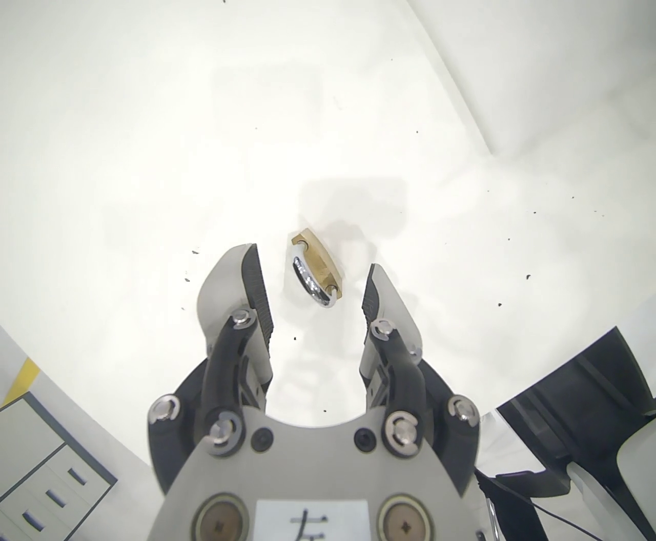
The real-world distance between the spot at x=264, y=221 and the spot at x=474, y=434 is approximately 0.15 meters.
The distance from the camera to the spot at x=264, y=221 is 0.17 meters.
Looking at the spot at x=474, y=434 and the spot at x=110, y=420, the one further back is the spot at x=110, y=420.
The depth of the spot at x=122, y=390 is 0.22 meters.
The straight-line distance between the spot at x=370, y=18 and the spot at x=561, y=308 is 0.23 meters.
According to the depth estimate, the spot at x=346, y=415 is 0.21 meters from the camera.
